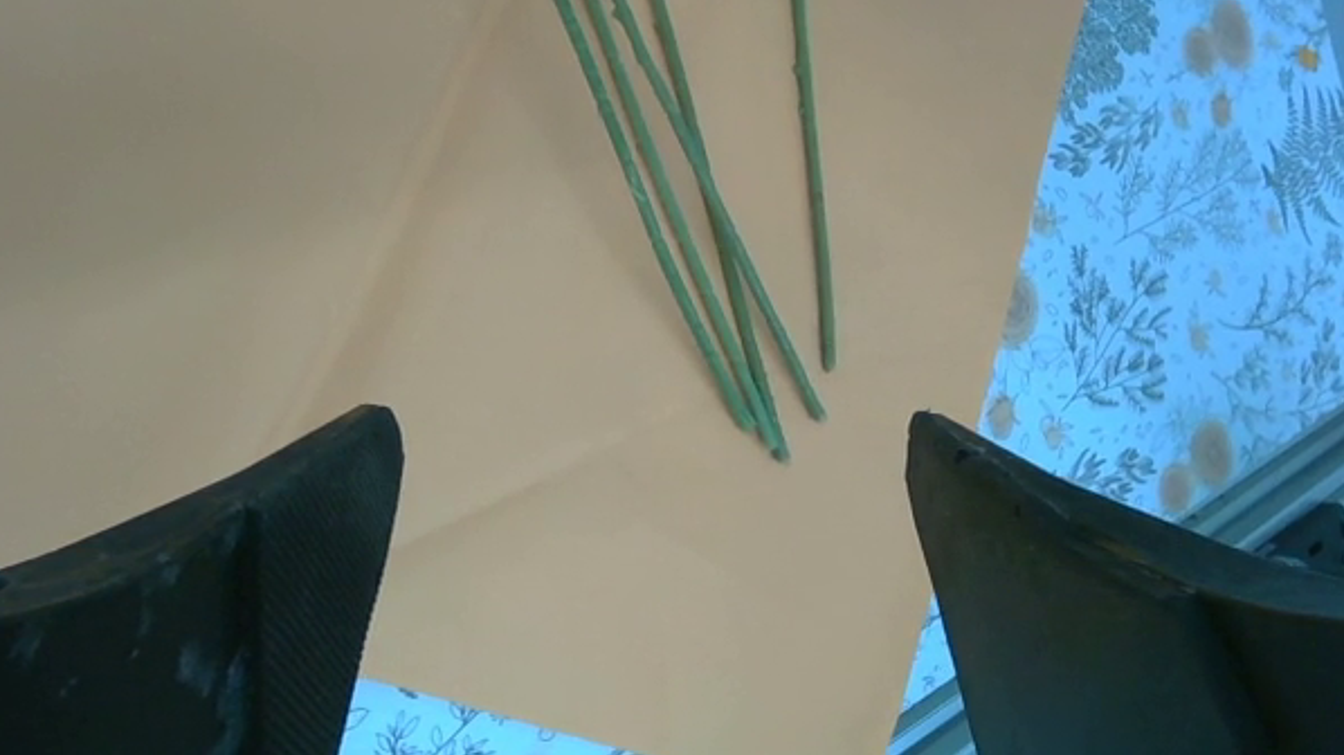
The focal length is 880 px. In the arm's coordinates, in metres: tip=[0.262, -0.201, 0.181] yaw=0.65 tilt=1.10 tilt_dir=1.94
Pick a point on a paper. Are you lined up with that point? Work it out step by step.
Paper: at (270, 113)
Spot straight below the gripper: (420, 441)
Offset right in the picture ≈ -0.054 m
Offset up in the picture ≈ 0.105 m
Picture right, in the arm's axes = (cos(yaw), sin(yaw)) = (cos(0.65), sin(0.65)) = (0.796, 0.605)
Picture up, in the arm's axes = (-sin(yaw), cos(yaw)) = (-0.605, 0.796)
Move = offset right × picture right + offset up × picture up = -0.054 × (0.796, 0.605) + 0.105 × (-0.605, 0.796) = (-0.107, 0.051) m
New position = tip + move = (0.262, -0.201) + (-0.107, 0.051) = (0.155, -0.150) m
Distance to move = √((-0.107)² + 0.051²) = 0.119 m
Lined up (within 0.02 m)? 0.119 ≥ 0.02, so no
